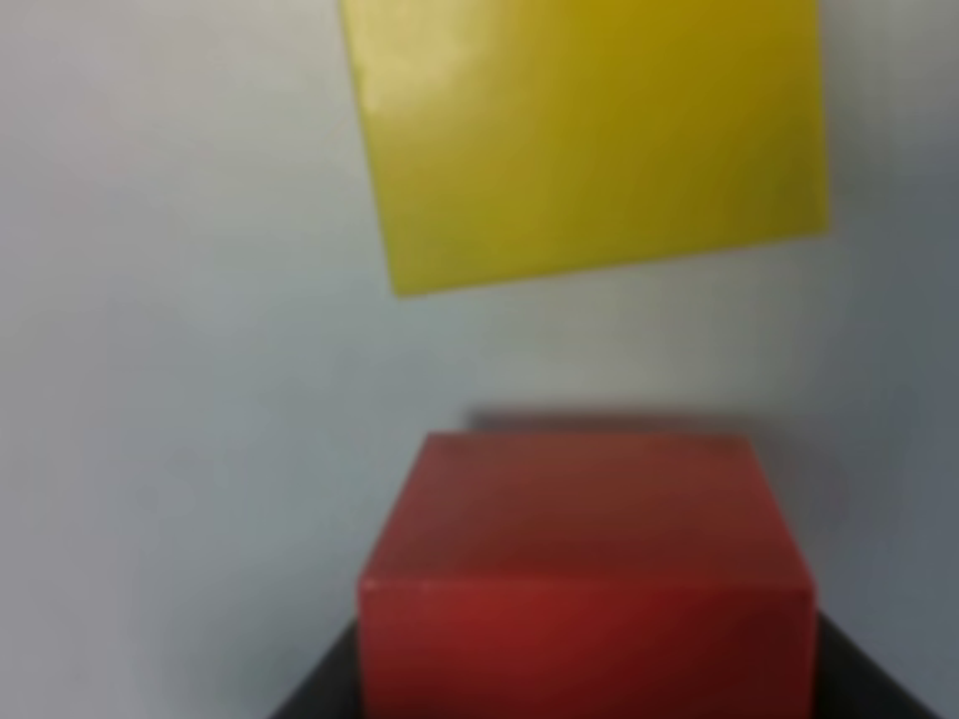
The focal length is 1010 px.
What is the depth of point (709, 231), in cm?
9.9
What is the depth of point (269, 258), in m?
0.131
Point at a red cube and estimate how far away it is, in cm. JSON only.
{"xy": [585, 601], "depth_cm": 10.3}
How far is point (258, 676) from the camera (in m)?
0.108
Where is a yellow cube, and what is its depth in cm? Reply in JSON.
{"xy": [585, 134], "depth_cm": 9.7}
